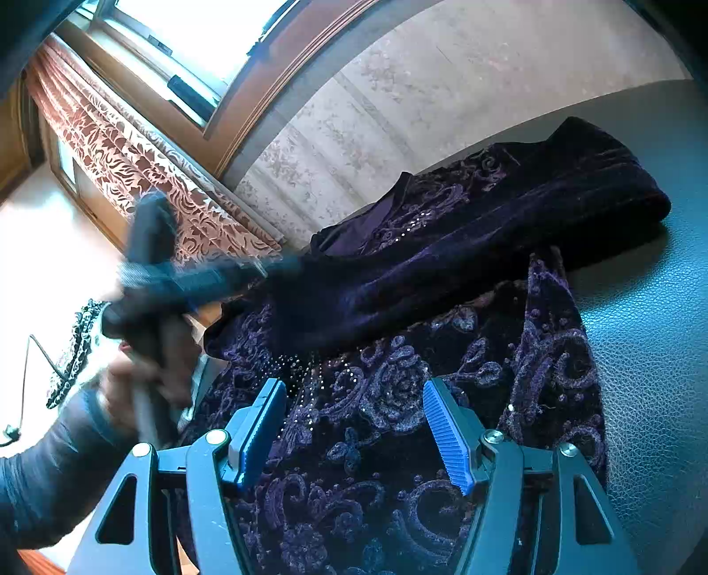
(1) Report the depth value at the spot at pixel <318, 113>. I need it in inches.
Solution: About 17.9 inches.
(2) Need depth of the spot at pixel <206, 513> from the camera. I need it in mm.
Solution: Maybe 39 millimetres.
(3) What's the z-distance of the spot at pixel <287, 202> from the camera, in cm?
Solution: Around 68.2 centimetres.
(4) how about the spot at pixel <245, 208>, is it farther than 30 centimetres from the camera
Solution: yep
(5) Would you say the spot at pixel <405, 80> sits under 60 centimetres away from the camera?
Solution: yep
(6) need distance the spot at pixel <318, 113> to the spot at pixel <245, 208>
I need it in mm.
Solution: roughly 344 millimetres
